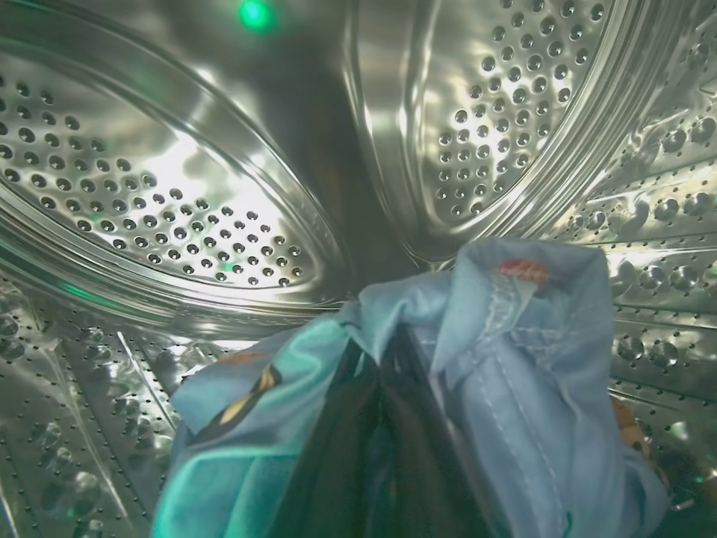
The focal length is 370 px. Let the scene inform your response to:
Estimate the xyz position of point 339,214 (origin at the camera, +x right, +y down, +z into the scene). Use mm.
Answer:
(-15, -44, 299)

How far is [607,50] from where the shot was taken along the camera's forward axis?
23.5cm

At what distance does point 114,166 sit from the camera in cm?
27.7

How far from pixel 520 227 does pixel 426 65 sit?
157 mm

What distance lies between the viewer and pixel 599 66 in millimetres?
243

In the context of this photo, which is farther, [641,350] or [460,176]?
[460,176]

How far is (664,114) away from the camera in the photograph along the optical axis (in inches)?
8.68

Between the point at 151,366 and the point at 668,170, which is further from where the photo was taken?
the point at 151,366

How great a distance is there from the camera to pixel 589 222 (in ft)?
0.868

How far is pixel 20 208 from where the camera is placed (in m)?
0.283

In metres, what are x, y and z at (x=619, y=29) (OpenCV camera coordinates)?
(0.176, -0.162, 0.226)

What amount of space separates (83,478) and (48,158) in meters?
0.213

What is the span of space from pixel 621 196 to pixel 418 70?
6.61 inches

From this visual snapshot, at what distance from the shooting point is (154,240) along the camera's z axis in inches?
12.52

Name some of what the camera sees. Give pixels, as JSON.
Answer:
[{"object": "clothes", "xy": [509, 358]}]

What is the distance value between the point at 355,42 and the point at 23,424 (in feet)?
0.996

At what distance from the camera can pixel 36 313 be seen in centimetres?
27.5
